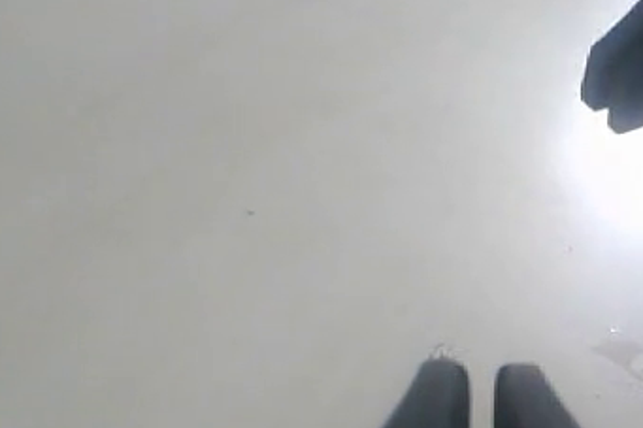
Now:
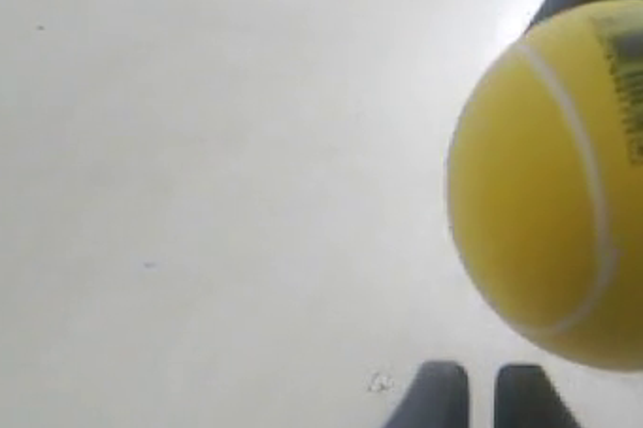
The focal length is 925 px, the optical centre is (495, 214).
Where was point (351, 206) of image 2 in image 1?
[432, 187]
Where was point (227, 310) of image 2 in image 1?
[310, 262]
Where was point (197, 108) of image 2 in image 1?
[304, 75]
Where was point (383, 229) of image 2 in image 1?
[459, 213]
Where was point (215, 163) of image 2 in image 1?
[315, 128]
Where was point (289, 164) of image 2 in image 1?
[381, 140]
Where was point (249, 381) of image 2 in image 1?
[323, 329]
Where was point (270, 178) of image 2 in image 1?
[362, 150]
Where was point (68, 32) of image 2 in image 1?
out of view
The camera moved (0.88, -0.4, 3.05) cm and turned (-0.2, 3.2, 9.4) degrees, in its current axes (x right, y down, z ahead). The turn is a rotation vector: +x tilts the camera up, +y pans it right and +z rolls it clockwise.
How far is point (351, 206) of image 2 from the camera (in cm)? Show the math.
In image 1: (432, 187)
Lens distortion: small
Without the rotation = (432, 187) rotated by (0.2, -3.2, -9.4) degrees = (376, 199)
Parallax in x = 376 - 351 = 25 px
Pixels from centre = 376 - 495 = -119 px
Depth = (focal length * move right - pixels from centre * move ahead) / parallax = (925 * 0.88 - (-119) * 3.05) / 25 = (814 - (-362.95)) / 25 = 1176.95 / 25 = 47.1 cm
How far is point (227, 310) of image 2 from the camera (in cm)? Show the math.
In image 1: (310, 262)
Lens distortion: small
Without the rotation = (310, 262) rotated by (0.2, -3.2, -9.4) degrees = (266, 294)
Parallax in x = 266 - 227 = 39 px
Pixels from centre = 266 - 495 = -229 px
Depth = (focal length * move right - pixels from centre * move ahead) / parallax = (925 * 0.88 - (-229) * 3.05) / 39 = (814 - (-698.45)) / 39 = 1512.45 / 39 = 38.8 cm
